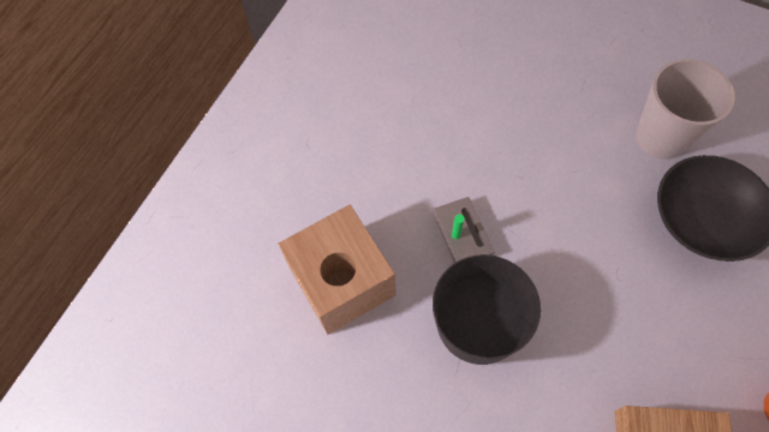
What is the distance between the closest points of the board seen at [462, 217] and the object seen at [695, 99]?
7.1 in
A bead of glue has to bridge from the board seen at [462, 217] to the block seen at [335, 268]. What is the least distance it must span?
2.4 in
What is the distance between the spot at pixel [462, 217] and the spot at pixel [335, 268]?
4.7 in
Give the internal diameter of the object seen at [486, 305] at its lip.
3.4 in
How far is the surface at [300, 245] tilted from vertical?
90 degrees
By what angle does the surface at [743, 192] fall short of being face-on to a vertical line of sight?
46 degrees
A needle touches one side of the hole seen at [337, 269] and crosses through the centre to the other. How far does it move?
1.2 in
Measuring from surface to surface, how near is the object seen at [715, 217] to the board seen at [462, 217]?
6.0 in
